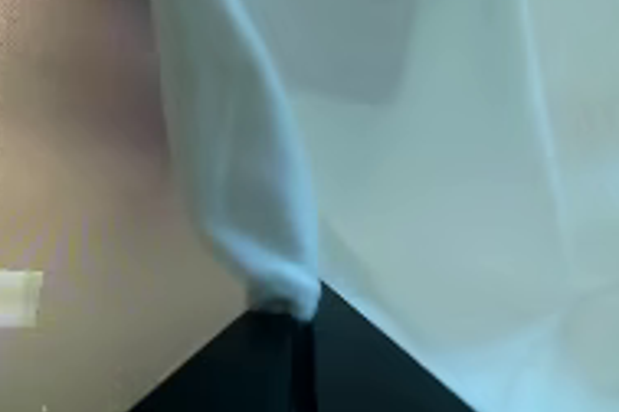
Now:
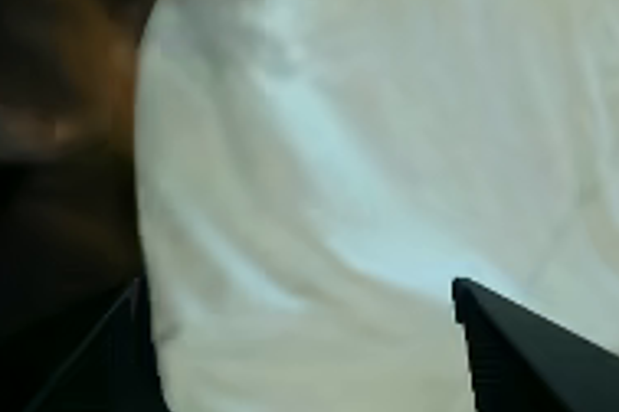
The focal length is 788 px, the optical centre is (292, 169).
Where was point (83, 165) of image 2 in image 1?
out of view
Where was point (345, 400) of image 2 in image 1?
out of view
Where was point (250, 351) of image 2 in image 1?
out of view
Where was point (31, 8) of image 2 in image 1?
out of view
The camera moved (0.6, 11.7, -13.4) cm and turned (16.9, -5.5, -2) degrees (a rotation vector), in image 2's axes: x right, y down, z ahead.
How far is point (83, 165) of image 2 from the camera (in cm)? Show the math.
Match in image 1: out of view, so can't triangulate
Estimated depth ≈ 27.9 cm
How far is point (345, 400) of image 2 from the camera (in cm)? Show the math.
Match in image 1: out of view, so can't triangulate
Estimated depth ≈ 35.3 cm
